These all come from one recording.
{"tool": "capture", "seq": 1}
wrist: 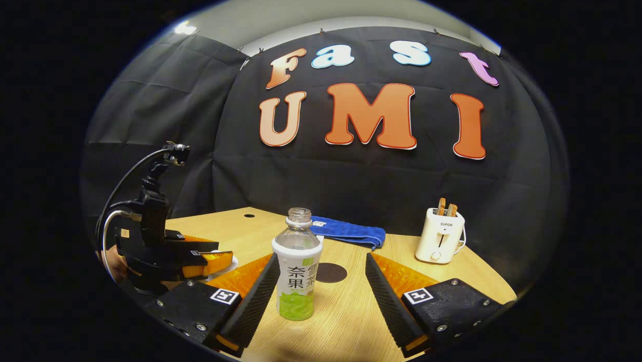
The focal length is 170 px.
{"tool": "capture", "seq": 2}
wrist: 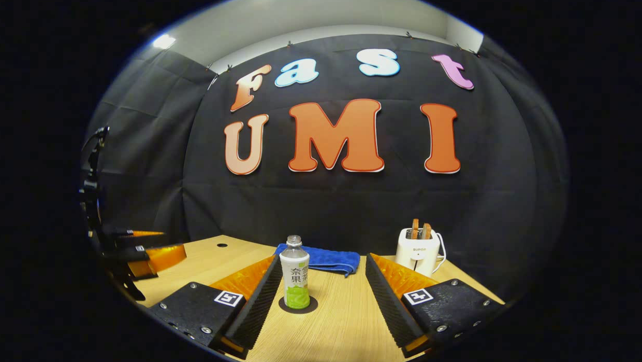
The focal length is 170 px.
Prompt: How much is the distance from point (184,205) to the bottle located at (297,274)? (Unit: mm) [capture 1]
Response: 1083 mm.

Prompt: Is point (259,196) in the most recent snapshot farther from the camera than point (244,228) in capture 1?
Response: Yes.

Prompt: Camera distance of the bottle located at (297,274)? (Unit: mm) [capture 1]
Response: 171 mm.

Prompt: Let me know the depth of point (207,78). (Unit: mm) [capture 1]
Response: 793 mm.

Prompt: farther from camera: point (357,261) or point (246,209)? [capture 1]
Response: Point (246,209).

